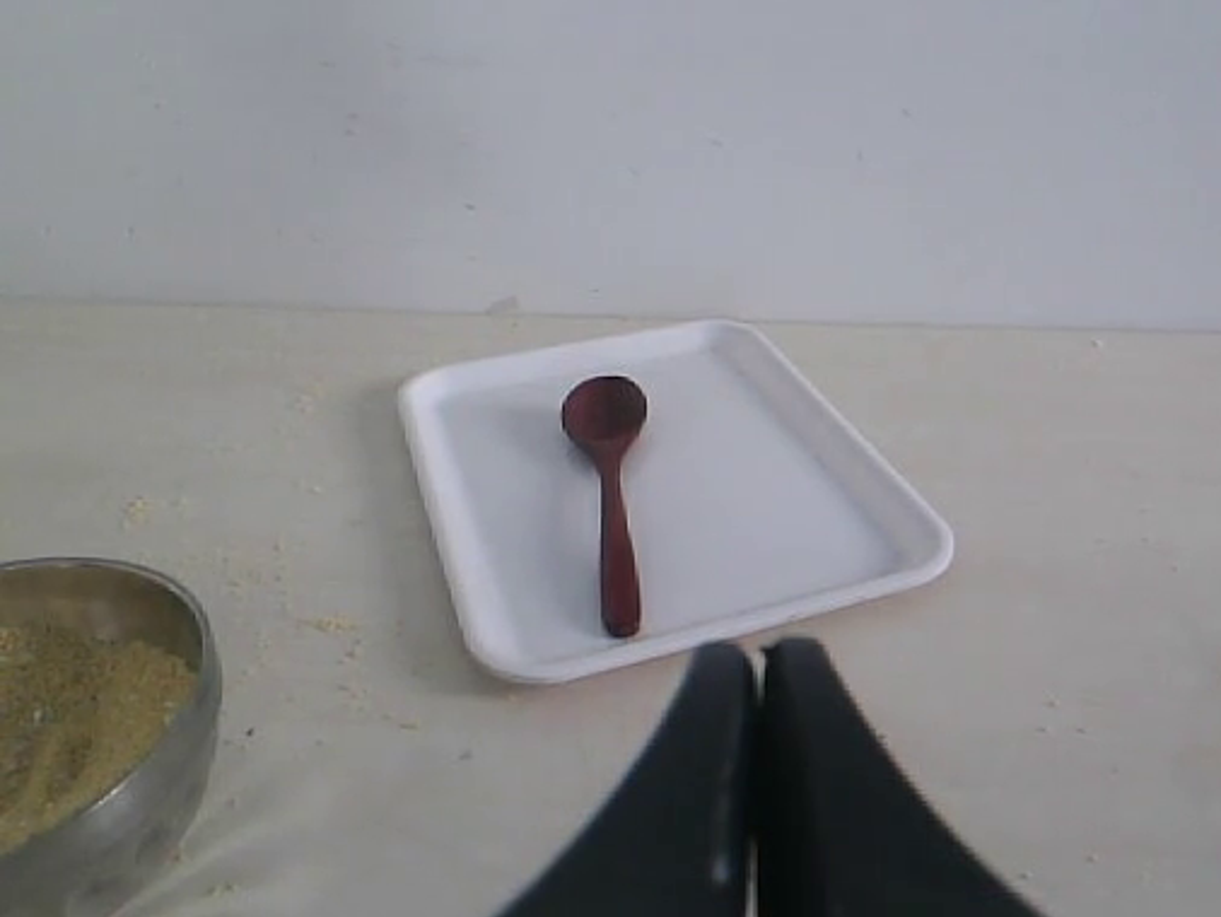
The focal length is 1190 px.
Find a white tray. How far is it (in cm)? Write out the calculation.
Location: (768, 517)
Opposite edges: (436, 541), (855, 434)
Apparent span = √((855 − 436)² + (541 − 434)²) = 432 px
Real span ≈ 19.5 cm
Depth = focal length × real span / apparent span = 1190 × 19.5 / 432 = 53.7 cm
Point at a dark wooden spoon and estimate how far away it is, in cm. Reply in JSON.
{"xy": [604, 409], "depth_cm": 57.4}
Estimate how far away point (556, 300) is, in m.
0.705
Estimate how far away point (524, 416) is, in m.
0.597
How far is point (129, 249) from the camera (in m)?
0.712
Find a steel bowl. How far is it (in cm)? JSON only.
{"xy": [66, 879], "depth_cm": 29.2}
